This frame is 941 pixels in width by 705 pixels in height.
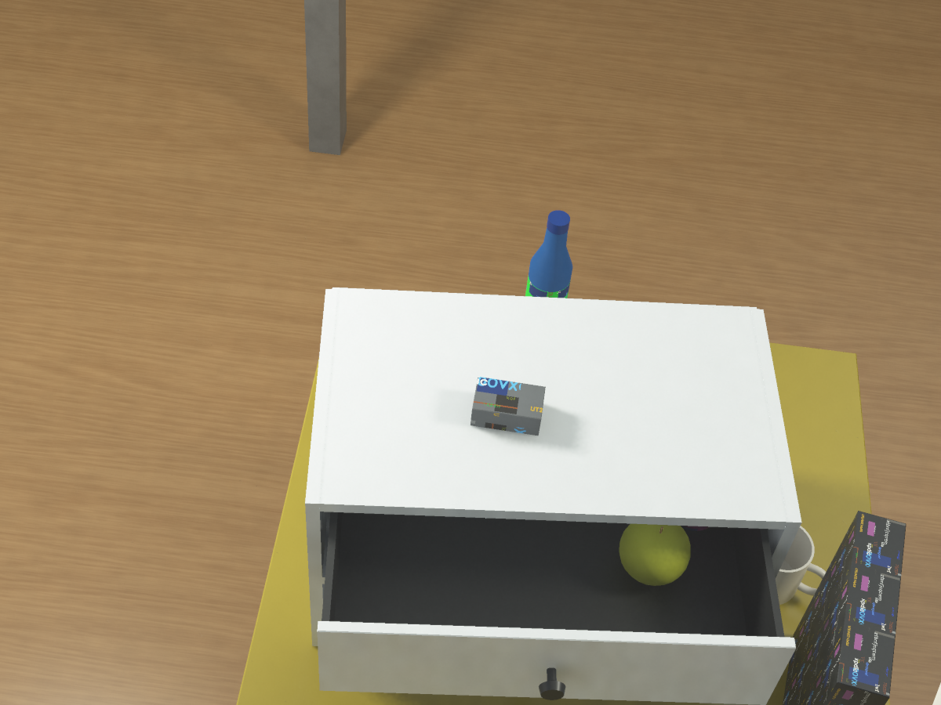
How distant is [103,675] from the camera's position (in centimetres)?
227.9

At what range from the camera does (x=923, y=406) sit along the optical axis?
9.091ft

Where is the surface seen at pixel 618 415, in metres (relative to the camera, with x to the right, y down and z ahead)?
(0.165, 0.070, 1.512)

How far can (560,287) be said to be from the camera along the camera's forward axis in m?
1.895

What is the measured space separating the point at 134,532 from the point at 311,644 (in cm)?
90.7

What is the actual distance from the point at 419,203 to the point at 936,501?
1.271m

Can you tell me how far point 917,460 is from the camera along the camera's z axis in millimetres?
2683

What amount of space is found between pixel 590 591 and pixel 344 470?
0.321 metres

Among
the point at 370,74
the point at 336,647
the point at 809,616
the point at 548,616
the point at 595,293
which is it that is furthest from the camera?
the point at 370,74

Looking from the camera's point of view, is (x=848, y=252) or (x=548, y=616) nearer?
(x=548, y=616)

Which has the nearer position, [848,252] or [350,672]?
[350,672]

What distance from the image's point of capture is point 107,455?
256.2 cm

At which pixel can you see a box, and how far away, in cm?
[851,621], 139.5 cm

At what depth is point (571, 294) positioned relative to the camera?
2905 millimetres

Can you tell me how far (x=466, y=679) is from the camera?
4.646 ft

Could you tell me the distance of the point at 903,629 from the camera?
2.437 m

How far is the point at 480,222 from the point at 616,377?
4.996 feet

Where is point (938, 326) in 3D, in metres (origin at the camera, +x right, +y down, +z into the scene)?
(1.008, -0.057, 2.917)
